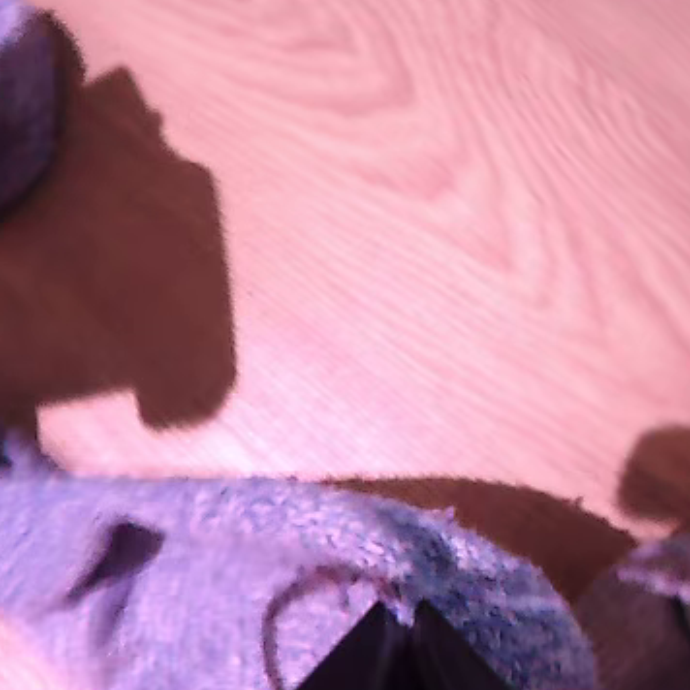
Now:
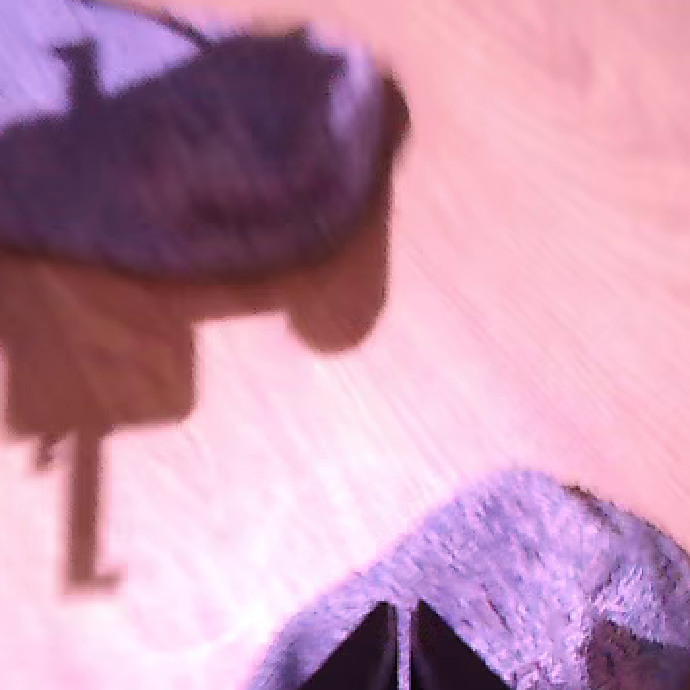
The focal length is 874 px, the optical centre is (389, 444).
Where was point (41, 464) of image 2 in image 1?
out of view
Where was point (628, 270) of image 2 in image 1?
[318, 161]
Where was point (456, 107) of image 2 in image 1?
[121, 29]
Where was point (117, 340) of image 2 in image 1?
out of view
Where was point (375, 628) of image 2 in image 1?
on the gripper
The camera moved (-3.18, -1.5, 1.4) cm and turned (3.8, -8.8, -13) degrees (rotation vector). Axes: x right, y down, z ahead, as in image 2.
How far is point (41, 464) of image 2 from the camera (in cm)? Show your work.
Match in image 1: out of view, so can't triangulate
Estimated depth ≈ 27.8 cm
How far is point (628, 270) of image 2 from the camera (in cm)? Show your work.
Match in image 1: (318, 161)
Lens distortion: small
Corrected for the turn = (318, 161) rotated by (-3.8, 8.8, 13) degrees = (510, 229)
Shift in x = 510 - 628 = -118 px
Pixels from centre = 510 - 389 = 121 px
Depth = (focal length · move right - pixels from centre · move ahead) / shift = (874 · (-3.18) - 121 · 1.4) / (-118) = (-2779.32 - 169.4) / (-118) = -2948.72 / (-118) = 25.0 cm
